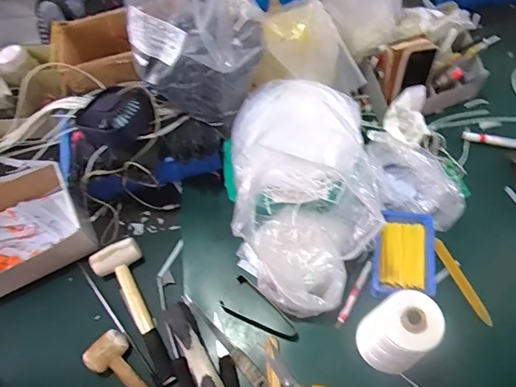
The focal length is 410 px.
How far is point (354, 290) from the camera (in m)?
0.69
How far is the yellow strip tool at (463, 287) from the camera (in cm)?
69.9
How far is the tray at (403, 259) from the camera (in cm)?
70.1
